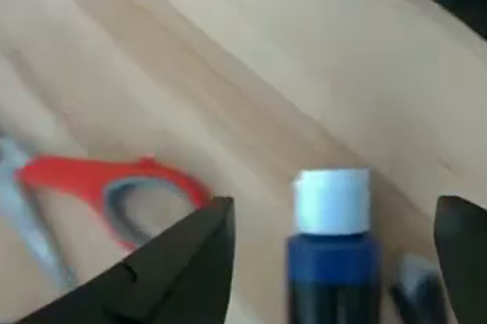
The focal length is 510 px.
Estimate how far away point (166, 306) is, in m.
0.064
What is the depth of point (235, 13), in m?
0.207
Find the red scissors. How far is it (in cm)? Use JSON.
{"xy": [7, 166], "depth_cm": 21.9}
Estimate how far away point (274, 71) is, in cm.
20.3
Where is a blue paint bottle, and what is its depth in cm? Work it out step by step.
Position in the image: (329, 287)
Endpoints: (288, 286), (379, 286)
Apparent size = 379 - 288 = 91 px
True size ~ 3.1 cm
Depth = focal length * true size / apparent size = 510 * 3.1 / 91 = 17.4 cm
